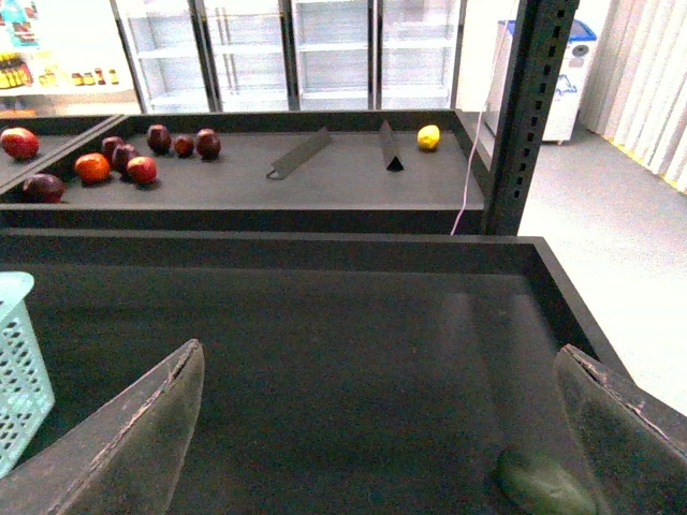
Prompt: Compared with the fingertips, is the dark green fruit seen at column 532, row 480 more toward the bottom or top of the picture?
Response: The dark green fruit seen at column 532, row 480 is nearer the bottom of the picture than the fingertips.

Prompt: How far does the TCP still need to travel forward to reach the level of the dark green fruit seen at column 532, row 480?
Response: The dark green fruit seen at column 532, row 480: 18.7 centimetres.

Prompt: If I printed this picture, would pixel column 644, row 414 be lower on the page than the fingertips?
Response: Yep.

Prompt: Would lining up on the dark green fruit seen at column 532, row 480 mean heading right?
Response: yep

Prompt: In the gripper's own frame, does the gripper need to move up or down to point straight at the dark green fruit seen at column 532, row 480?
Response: It's down in the gripper's frame.

